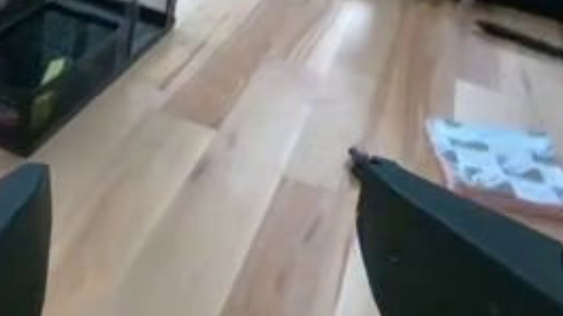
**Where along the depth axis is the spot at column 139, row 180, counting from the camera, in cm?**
~33.3 centimetres

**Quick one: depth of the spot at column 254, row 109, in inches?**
~16.2 inches

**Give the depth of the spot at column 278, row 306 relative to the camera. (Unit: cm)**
~29.2 centimetres

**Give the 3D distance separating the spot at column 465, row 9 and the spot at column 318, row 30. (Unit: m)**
~0.169 metres

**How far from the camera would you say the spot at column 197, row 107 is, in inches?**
~15.7 inches

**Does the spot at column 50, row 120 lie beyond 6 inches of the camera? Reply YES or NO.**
YES

